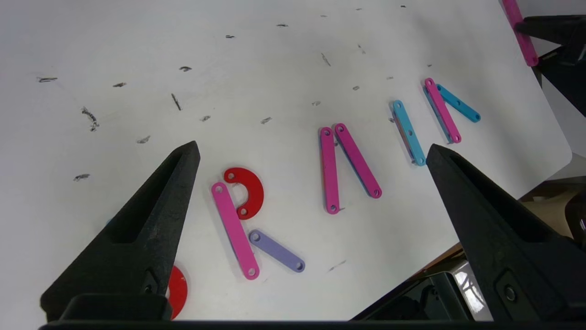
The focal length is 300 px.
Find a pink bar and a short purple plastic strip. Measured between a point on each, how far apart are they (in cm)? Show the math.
Pink bar: at (344, 138), depth ≈ 45.7 cm
Short purple plastic strip: at (261, 241), depth ≈ 38.8 cm
Offset in the image plane ≈ 18.6 cm
Depth offset = 45.7 - 38.8 = 6.9 cm
Distance = √(offset in the image plane² + depth offset²) = √(18.6² + 6.9²) = 19.8 cm
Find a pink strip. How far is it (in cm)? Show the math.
Pixel: (239, 239)
Edge pixels: (216, 183), (254, 279)
Span in pixels = √((254 - 216)² + (279 - 183)²) = 103 px
Actual span ≈ 13.1 cm
Depth = focal length · actual span / span in pixels = 300 · 13.1 / 103 = 38.2 cm
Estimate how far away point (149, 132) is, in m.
0.377
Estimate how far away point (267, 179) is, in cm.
41.4
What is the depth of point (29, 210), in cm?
32.0
